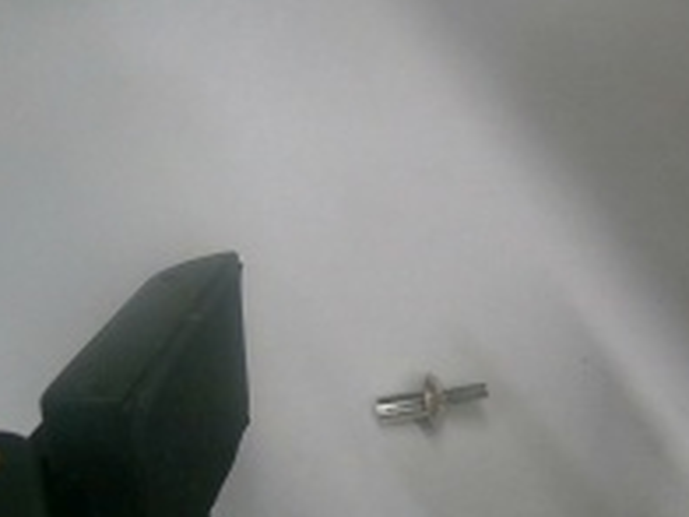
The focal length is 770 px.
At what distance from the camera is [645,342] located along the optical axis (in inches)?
5.22

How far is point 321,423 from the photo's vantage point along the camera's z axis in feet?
0.447

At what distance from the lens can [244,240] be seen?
0.154m

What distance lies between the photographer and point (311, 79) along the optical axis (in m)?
0.168

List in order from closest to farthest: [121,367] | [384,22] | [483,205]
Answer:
1. [121,367]
2. [483,205]
3. [384,22]

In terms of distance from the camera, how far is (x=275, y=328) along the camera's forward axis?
0.145 metres

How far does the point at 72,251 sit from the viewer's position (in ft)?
0.519

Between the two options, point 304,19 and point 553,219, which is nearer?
point 553,219

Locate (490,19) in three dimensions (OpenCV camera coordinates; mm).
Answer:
(33, -53, 167)

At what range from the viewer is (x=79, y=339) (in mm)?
150

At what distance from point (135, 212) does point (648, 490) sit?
11.1 cm

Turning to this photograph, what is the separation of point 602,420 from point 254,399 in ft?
0.203

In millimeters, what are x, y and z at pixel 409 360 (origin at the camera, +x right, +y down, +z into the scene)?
(12, 19, 138)

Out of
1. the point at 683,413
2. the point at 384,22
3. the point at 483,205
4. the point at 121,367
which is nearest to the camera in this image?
the point at 121,367

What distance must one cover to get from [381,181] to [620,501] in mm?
75

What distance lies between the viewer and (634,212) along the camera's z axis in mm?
143

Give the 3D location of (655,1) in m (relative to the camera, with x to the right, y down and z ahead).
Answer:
(0.069, -0.057, 0.163)

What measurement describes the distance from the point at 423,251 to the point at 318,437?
40 millimetres

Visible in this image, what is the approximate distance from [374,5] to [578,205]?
0.219 feet

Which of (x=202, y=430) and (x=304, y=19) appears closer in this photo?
(x=202, y=430)

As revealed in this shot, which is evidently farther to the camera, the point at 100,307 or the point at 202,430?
the point at 100,307

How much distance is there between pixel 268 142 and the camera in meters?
0.162

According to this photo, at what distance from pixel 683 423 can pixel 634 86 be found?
0.071 m
